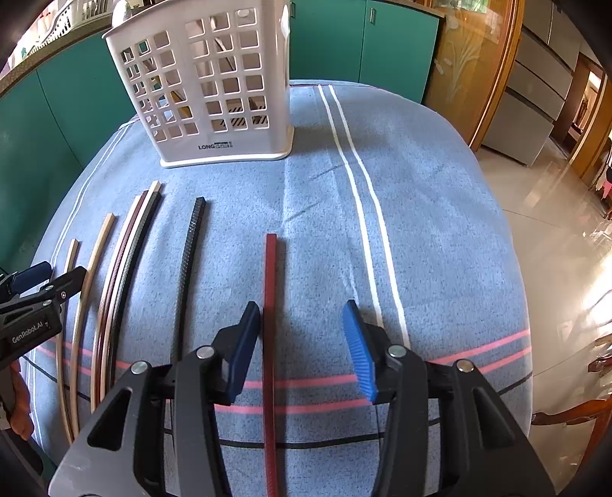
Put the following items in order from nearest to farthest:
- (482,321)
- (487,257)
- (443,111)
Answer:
(482,321)
(487,257)
(443,111)

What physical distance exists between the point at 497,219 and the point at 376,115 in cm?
17.2

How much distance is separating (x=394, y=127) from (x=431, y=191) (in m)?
0.096

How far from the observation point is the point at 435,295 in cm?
13.0

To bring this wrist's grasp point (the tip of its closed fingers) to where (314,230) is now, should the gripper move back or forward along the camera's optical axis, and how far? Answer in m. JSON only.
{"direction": "forward", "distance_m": 0.028}

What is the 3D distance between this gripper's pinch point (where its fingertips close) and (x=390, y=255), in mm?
66

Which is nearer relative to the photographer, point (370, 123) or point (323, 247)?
point (323, 247)

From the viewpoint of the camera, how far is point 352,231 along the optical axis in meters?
0.156

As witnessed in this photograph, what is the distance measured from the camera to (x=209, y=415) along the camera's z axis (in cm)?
5.0

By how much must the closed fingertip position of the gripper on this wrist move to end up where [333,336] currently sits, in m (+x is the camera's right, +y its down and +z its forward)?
(0.016, 0.011, -0.008)

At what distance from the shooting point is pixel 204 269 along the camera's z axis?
143 mm

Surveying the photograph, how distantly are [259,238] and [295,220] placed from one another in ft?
0.091

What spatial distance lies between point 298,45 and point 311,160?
1.311 metres

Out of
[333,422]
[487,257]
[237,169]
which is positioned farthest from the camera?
[237,169]

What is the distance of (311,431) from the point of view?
3.66 inches

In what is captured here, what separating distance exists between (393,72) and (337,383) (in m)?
1.528

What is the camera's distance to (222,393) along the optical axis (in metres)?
0.061

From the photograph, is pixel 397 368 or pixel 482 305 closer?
pixel 397 368

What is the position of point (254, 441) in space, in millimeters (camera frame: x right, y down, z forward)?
(-25, 99, 89)

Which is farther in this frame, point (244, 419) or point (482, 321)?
point (482, 321)

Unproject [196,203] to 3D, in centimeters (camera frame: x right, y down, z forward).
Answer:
(-8.2, -3.5, 16.7)

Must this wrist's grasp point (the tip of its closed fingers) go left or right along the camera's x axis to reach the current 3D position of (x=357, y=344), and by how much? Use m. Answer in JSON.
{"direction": "right", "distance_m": 0.022}

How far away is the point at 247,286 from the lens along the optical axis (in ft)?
0.448

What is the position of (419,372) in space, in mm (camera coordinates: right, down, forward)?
(39, 42, 64)

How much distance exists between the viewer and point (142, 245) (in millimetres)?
153

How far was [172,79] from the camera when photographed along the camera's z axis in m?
0.123
